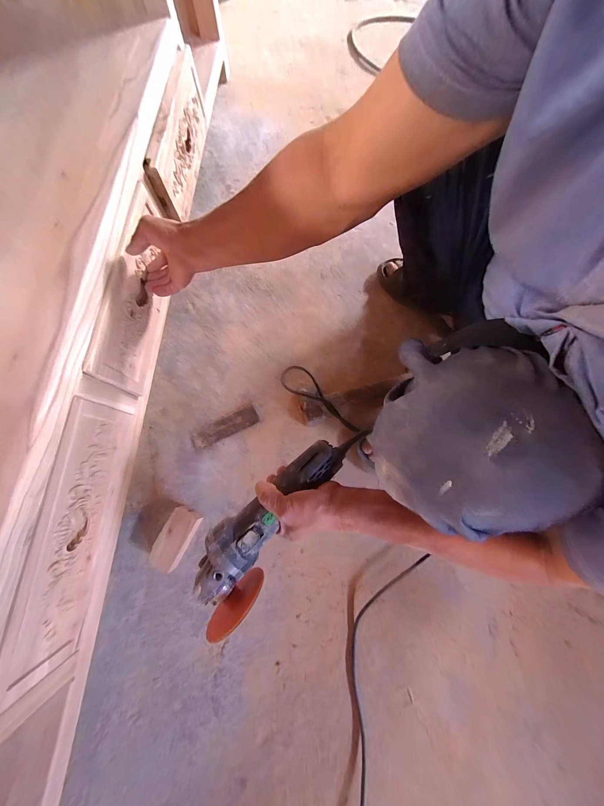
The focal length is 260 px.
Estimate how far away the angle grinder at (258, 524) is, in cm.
37.0
